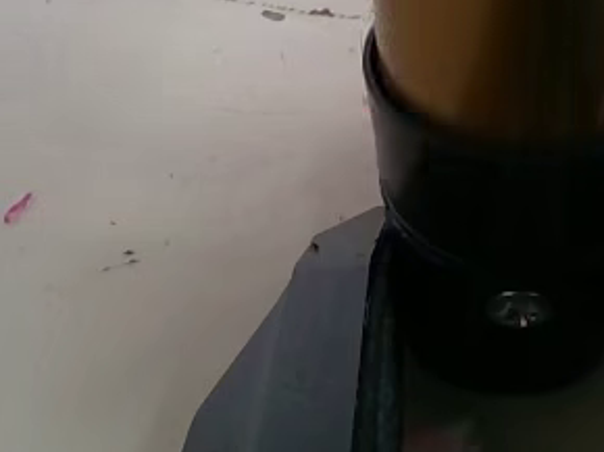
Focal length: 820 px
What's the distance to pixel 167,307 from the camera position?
around 107 millimetres
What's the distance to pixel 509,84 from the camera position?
around 60 millimetres
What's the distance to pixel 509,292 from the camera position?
around 76 millimetres
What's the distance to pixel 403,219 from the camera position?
around 77 millimetres
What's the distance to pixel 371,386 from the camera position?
around 67 millimetres
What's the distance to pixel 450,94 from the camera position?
around 63 millimetres
